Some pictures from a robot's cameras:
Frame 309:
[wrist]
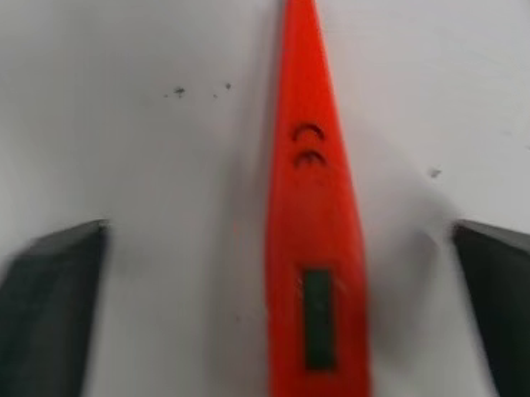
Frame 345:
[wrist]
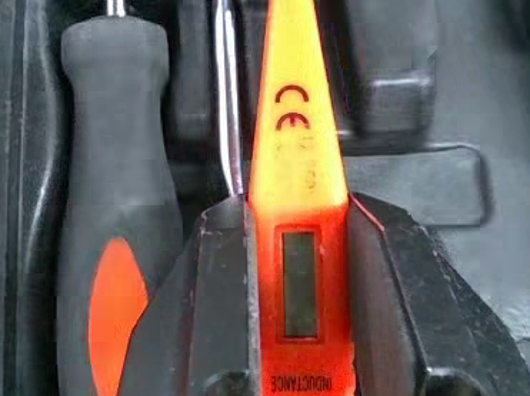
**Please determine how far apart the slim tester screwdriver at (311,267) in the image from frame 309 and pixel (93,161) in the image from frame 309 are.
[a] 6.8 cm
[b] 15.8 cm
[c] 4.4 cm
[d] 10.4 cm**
[c]

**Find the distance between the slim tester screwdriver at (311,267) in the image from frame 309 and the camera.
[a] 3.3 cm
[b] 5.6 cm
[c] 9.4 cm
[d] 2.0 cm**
[c]

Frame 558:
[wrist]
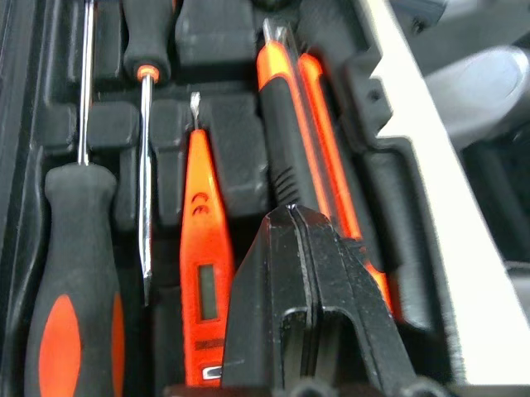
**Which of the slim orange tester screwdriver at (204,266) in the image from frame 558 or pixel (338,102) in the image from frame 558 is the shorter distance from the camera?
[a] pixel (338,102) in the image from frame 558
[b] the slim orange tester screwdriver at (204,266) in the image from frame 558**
[b]

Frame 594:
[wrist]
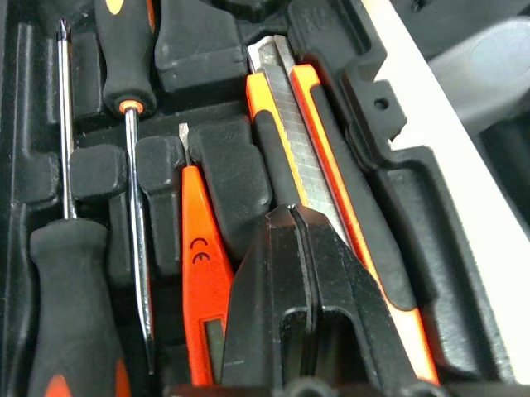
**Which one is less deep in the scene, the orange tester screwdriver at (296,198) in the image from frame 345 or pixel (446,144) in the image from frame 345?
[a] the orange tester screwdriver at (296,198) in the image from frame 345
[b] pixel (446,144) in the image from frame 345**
[a]

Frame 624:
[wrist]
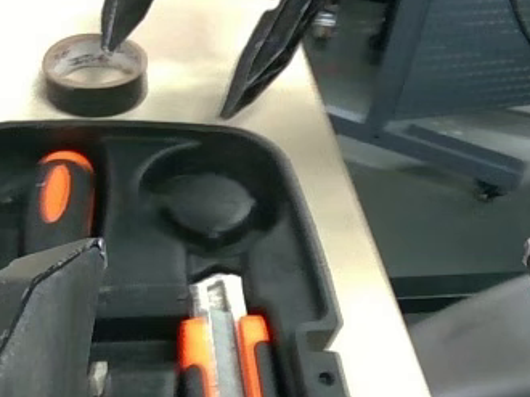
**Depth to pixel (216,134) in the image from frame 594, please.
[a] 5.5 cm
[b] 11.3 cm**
[b]

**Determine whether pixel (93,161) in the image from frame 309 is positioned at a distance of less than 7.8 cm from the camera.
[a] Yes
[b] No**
[b]

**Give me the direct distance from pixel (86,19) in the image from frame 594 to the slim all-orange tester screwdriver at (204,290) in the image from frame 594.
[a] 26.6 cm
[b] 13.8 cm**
[b]

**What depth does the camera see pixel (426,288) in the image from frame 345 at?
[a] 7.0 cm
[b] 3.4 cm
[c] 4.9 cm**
[a]

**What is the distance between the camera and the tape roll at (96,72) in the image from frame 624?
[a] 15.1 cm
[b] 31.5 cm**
[b]

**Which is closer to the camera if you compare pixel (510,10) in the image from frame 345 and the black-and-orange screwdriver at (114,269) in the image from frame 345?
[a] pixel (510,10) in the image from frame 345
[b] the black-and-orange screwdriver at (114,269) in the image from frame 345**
[b]

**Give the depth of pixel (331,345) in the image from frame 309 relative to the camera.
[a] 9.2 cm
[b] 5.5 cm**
[a]

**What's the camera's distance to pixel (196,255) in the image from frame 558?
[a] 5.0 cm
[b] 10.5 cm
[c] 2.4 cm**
[b]

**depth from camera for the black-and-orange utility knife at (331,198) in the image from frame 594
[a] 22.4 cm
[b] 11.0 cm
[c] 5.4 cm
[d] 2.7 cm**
[b]

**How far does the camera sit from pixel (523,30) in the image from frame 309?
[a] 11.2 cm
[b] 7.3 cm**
[a]

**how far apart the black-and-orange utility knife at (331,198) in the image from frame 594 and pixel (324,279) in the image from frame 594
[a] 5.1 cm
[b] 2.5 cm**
[a]

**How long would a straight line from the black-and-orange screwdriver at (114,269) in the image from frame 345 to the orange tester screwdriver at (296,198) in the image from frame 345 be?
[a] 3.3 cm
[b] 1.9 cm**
[a]

